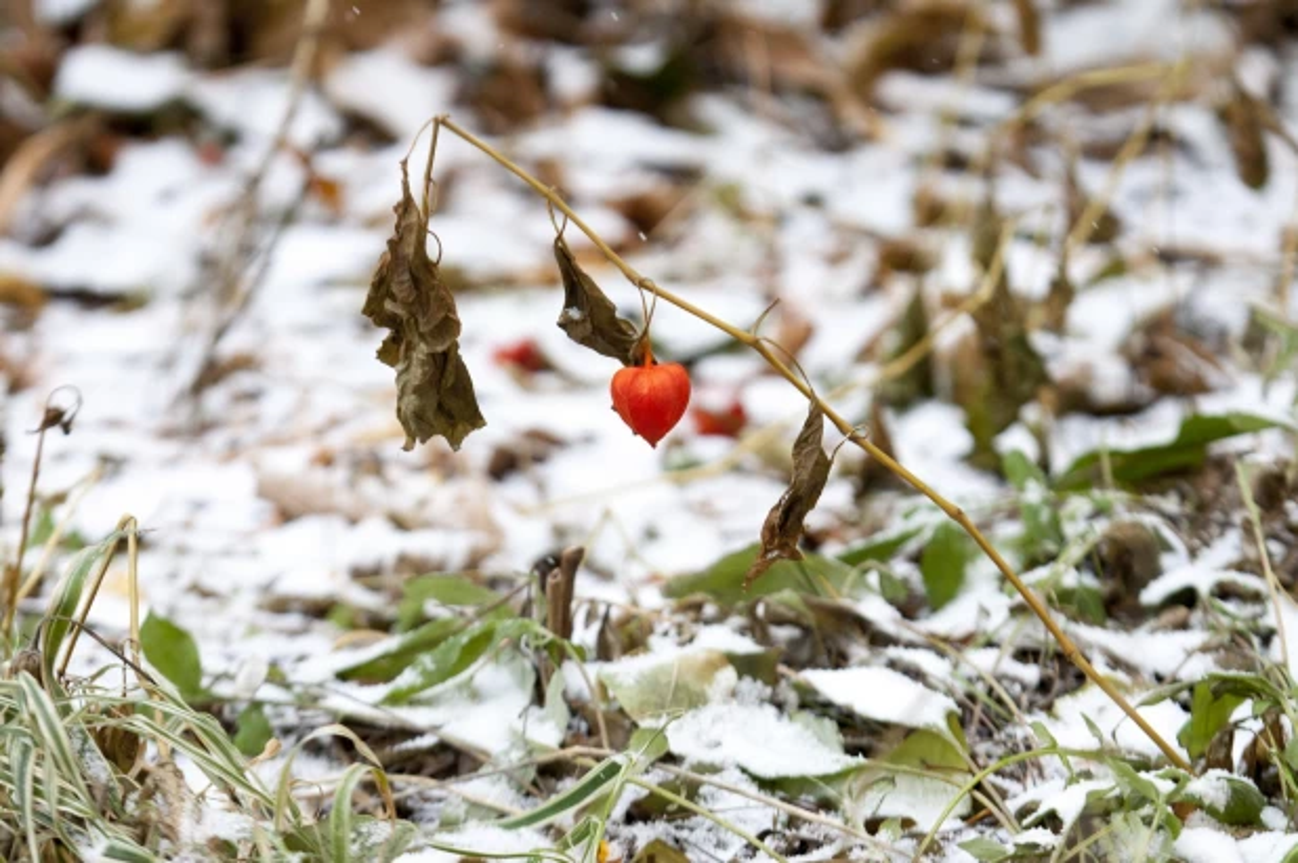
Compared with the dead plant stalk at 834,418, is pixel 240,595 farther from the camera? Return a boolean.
True
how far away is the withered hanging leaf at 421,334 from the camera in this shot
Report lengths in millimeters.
934 millimeters
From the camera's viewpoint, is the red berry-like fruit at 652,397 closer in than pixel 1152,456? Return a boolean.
True
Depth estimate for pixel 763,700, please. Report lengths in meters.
1.122 meters
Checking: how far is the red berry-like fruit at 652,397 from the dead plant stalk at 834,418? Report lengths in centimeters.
8.7 centimeters
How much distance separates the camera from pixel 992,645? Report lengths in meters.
1.200 meters
